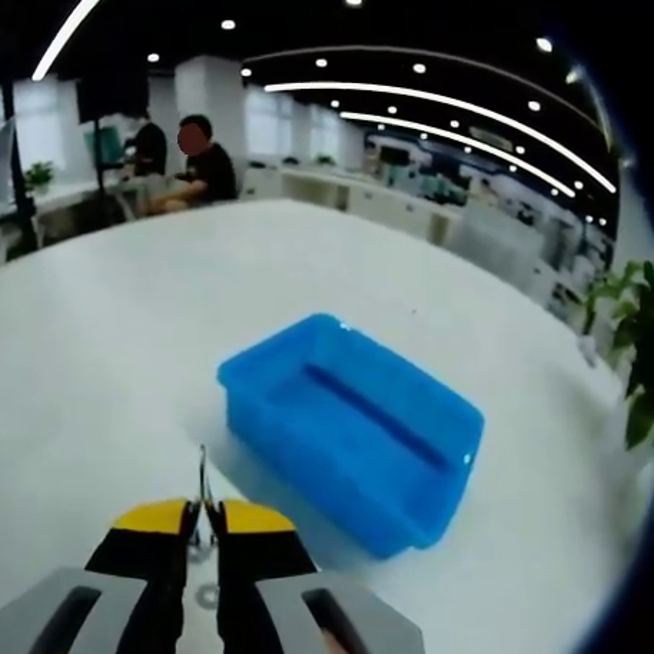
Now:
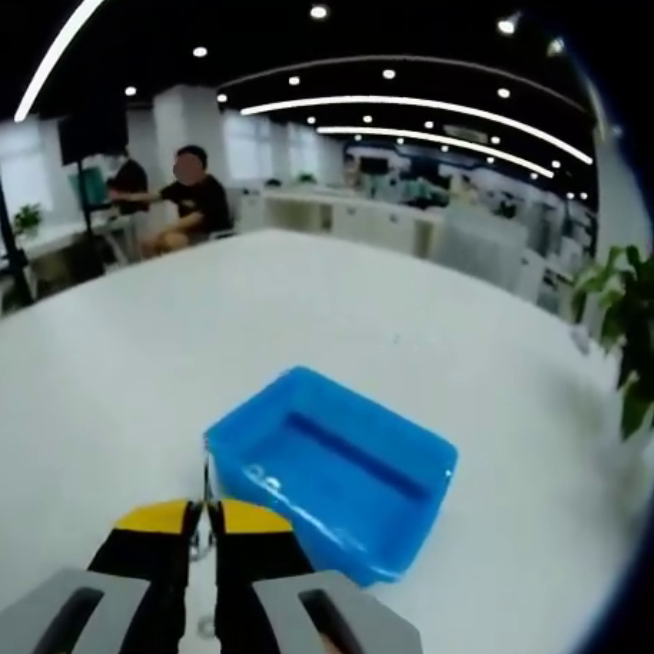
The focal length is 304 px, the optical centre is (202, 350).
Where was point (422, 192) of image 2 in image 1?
[441, 189]
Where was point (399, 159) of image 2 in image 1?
[421, 153]
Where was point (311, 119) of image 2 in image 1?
[335, 103]
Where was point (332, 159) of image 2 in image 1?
[353, 144]
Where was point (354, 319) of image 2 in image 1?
[371, 287]
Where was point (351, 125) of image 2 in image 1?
[375, 113]
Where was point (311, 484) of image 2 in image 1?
[329, 439]
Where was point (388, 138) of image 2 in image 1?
[411, 131]
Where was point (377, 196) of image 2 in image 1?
[395, 186]
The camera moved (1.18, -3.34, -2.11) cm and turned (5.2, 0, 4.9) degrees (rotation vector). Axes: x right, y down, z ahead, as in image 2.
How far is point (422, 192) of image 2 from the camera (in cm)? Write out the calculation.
Same point in image 1: (441, 189)
Lens distortion: too large to triangulate
Estimated depth ≈ 292.5 cm
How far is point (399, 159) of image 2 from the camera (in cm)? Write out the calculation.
Same point in image 1: (421, 153)
Lens distortion: too large to triangulate
Estimated depth ≈ 309.3 cm
